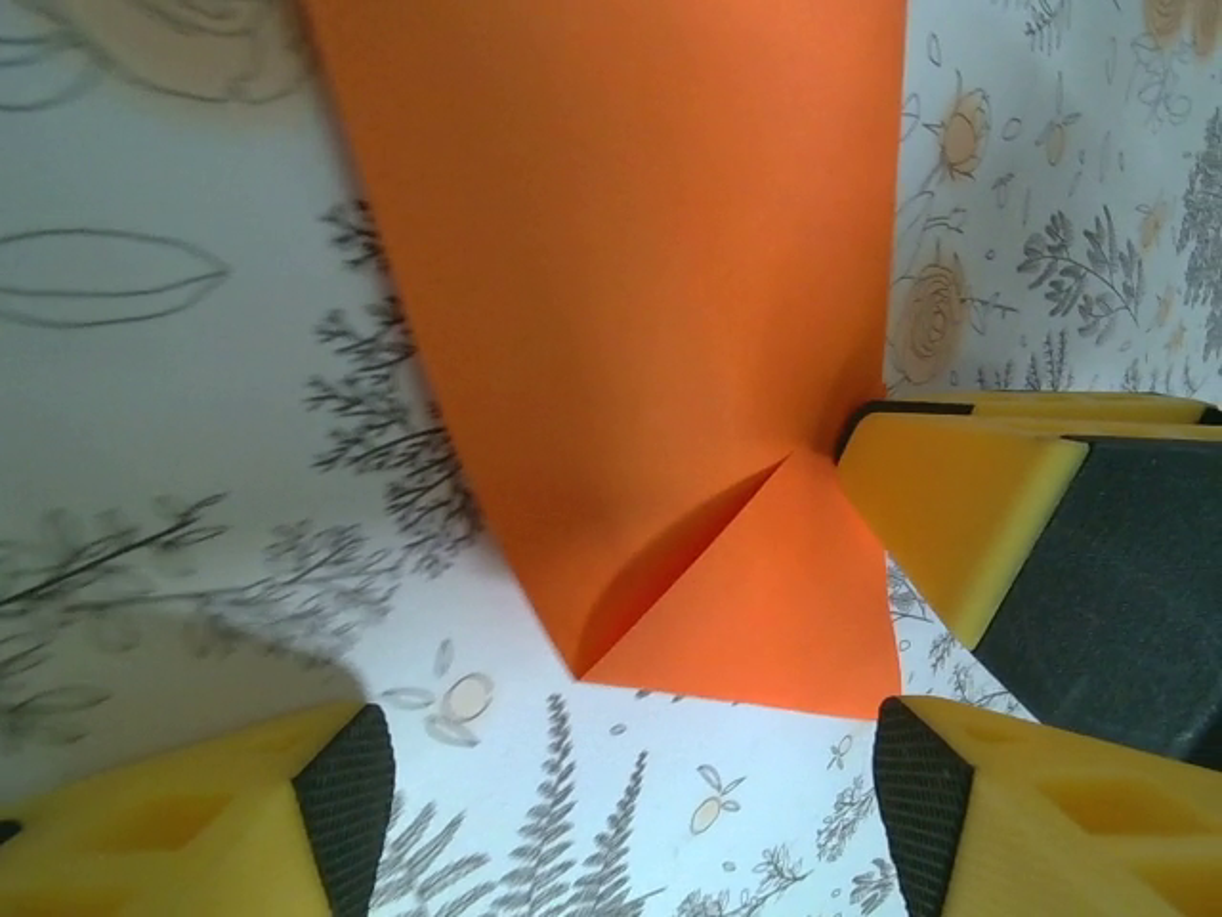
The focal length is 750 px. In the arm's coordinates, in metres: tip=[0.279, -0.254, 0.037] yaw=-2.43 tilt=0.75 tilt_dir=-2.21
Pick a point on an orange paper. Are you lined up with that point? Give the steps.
Orange paper: at (634, 195)
Going straight down, the gripper lands at: (527, 659)
Error right in the picture ≈ 0.019 m
Error up in the picture ≈ 0.064 m
Picture right, in the arm's axes = (cos(yaw), sin(yaw)) = (cos(-2.43), sin(-2.43)) = (-0.757, -0.653)
Picture up, in the arm's axes = (-sin(yaw), cos(yaw)) = (0.653, -0.757)
Move = error right * picture right + error up * picture up = 0.019 * (-0.757, -0.653) + 0.064 * (0.653, -0.757) = (0.027, -0.061) m
New position = tip + move = (0.279, -0.254) + (0.027, -0.061) = (0.306, -0.315) m
Length of the move = sqrt(0.027^2 + (-0.061)^2) = 0.067 m
Lined up (within 0.02 m)? 0.067 >= 0.02, so no
